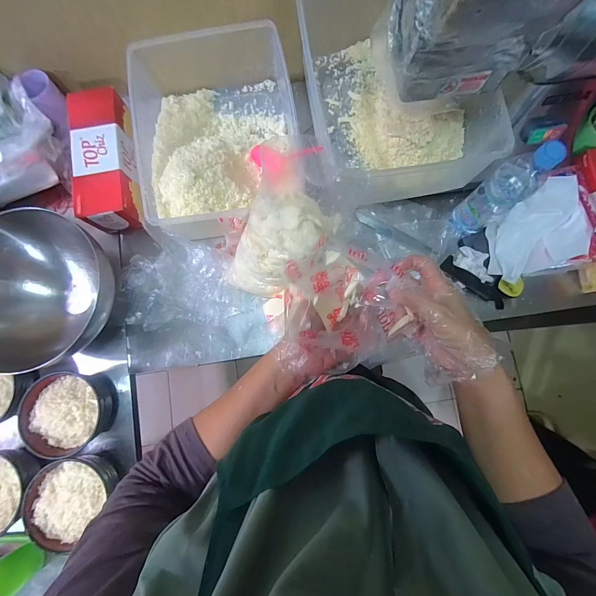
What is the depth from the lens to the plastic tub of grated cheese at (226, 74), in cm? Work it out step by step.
Edges: (208, 28), (208, 240)
Real size across the line of sight ≈ 42.1 cm
Size in pixels = 240 − 28 = 212 px
Focal length ≈ 300 px
Distance = focal length × real size ÷ size in pixels = 300 × 42.1 ÷ 212 = 59.6 cm
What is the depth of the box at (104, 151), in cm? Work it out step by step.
Edges: (92, 88), (111, 232)
Real size across the line of sight ≈ 29.2 cm
Size in pixels = √((111 − 92)² + (232 − 88)²) = 145 px
Distance = focal length × real size ÷ size in pixels = 300 × 29.2 ÷ 145 = 60.4 cm
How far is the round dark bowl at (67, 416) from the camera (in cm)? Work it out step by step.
Edges: (17, 414), (116, 414)
Real size across the line of sight ≈ 18.3 cm
Size in pixels = 116 − 17 = 99 px
Distance = focal length × real size ÷ size in pixels = 300 × 18.3 ÷ 99 = 55.5 cm
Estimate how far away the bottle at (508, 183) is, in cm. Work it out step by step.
Edges: (452, 228), (563, 143)
Real size across the line of sight ≈ 23.6 cm
Size in pixels = √((563 − 452)² + (228 − 143)²) = 140 px
Distance = focal length × real size ÷ size in pixels = 300 × 23.6 ÷ 140 = 50.6 cm
